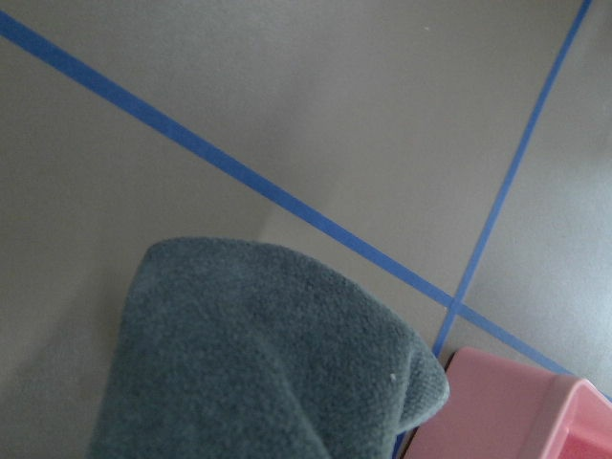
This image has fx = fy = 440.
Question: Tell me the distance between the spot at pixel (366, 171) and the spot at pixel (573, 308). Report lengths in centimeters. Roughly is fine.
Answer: 31

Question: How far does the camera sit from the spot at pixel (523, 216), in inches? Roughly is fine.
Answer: 16

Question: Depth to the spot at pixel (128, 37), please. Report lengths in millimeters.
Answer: 233

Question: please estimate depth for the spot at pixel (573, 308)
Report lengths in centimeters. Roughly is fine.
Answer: 47

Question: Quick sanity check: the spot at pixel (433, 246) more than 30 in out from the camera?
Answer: no

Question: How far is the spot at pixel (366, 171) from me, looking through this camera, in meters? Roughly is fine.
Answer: 0.32

